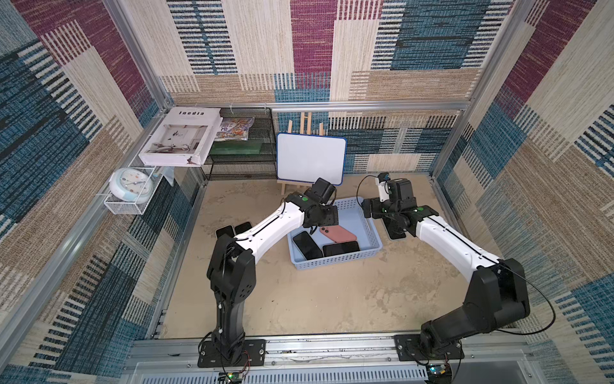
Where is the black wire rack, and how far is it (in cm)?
(253, 158), 117.1 cm
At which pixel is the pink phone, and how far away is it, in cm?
(337, 234), 100.3 cm
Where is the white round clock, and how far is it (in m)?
(134, 186), 0.677 m
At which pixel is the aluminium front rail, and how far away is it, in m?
(485, 359), 0.733 m
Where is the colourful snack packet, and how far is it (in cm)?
(233, 128), 86.4 cm
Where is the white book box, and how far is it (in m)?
(185, 135), 0.767 m
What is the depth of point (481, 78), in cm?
88.6
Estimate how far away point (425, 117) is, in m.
1.04
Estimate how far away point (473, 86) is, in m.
0.93
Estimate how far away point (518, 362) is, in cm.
72.9
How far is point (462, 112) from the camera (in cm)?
98.6
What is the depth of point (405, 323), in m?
0.81
